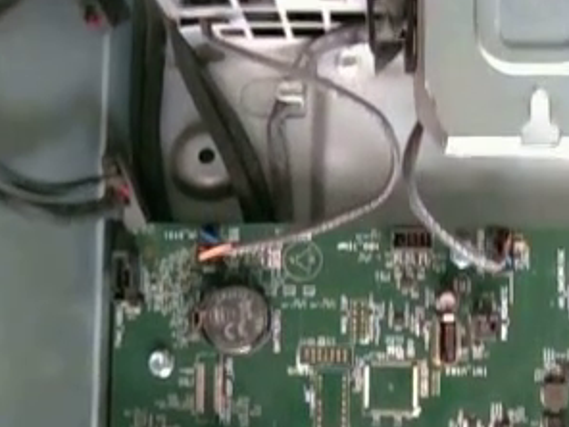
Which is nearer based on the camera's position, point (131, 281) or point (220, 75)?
point (131, 281)

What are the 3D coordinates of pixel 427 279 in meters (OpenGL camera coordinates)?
(0.045, -0.021, -0.236)

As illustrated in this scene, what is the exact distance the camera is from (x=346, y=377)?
235mm

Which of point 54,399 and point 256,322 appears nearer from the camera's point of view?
point 54,399

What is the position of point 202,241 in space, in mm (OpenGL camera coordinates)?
(-24, -8, -227)

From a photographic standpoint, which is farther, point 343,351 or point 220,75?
point 220,75

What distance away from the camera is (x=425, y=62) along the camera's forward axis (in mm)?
161

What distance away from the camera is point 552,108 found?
15.6cm

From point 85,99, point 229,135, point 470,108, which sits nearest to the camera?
point 470,108

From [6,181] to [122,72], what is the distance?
3.90 inches

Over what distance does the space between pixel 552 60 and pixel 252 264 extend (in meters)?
0.119

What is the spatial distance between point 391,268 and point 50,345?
10.2 cm

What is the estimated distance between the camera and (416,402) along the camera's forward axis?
231mm

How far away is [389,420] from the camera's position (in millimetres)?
232

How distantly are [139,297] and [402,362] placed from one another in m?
0.086

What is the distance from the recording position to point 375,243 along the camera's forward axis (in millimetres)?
239

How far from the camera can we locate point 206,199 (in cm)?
26.4

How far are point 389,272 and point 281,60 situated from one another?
84 mm

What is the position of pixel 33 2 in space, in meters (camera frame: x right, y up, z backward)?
(-0.062, 0.052, -0.198)

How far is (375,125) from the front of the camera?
0.260 metres

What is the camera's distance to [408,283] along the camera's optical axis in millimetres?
236

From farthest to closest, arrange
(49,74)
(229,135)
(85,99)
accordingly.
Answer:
(229,135), (85,99), (49,74)

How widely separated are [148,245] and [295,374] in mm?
62
